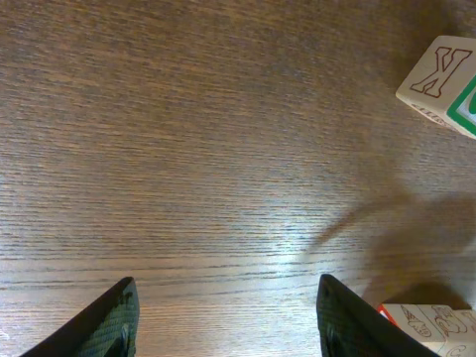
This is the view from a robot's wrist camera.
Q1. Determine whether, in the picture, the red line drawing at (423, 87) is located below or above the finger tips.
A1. The red line drawing at (423, 87) appears above the finger tips in the picture.

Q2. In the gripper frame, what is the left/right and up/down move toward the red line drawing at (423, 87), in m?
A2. The in-plane displacement from the gripper axis to the red line drawing at (423, 87) amounts to 0.082m to the right and 0.048m up.

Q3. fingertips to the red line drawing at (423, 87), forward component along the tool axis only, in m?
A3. Close to 0.066m.

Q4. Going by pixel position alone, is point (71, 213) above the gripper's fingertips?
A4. Yes.

